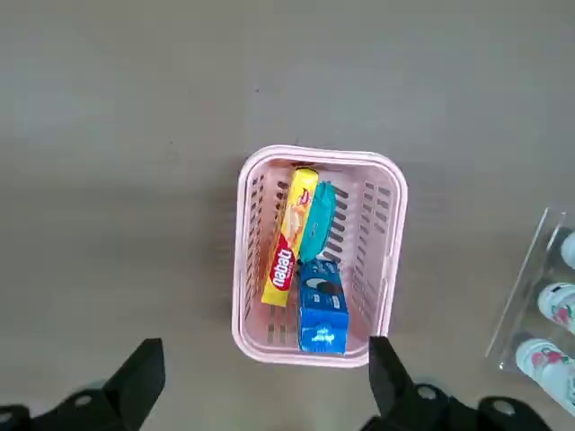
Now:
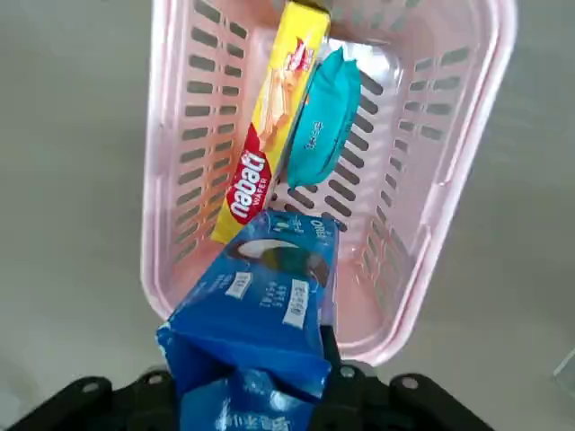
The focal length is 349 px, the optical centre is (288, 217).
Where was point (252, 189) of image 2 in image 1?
[285, 269]
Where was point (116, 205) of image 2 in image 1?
[179, 287]
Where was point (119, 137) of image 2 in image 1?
[181, 241]
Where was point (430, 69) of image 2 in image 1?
[373, 191]
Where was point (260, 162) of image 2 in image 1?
[289, 254]
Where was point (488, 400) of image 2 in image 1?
[449, 383]
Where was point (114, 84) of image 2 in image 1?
[177, 209]
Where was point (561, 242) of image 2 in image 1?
[469, 270]
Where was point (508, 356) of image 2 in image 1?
[455, 349]
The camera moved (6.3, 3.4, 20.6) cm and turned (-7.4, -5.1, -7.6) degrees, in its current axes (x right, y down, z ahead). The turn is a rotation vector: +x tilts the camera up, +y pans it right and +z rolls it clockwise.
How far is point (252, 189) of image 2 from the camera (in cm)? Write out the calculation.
Same point in image 1: (285, 269)
Lens distortion: small
Corrected for the turn = (285, 269) rotated by (7.4, 5.1, 7.6) degrees = (312, 225)
Parallax in x = 312 - 252 = 60 px
Pixels from centre = 312 - 288 = 24 px
Depth = (focal length * move right - pixels from centre * move ahead) / parallax = (349 * 6.3 - 24 * 20.6) / 60 = (2198.7 - 494.4) / 60 = 1704.3 / 60 = 28.4 cm
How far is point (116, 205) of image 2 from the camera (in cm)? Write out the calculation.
Same point in image 1: (179, 287)
Lens distortion: small
Corrected for the turn = (179, 287) rotated by (7.4, 5.1, 7.6) degrees = (209, 228)
Parallax in x = 209 - 116 = 93 px
Pixels from centre = 209 - 288 = -79 px
Depth = (focal length * move right - pixels from centre * move ahead) / parallax = (349 * 6.3 - (-79) * 20.6) / 93 = (2198.7 - (-1627.4)) / 93 = 3826.1 / 93 = 41.1 cm
